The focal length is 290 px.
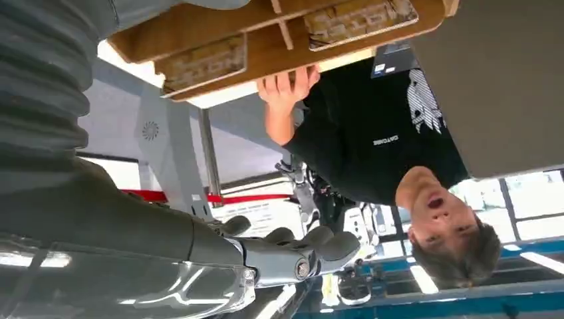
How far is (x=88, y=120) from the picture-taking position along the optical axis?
2.263 metres

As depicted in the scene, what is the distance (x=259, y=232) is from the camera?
26.103 ft

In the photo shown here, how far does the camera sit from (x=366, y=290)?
2025 mm
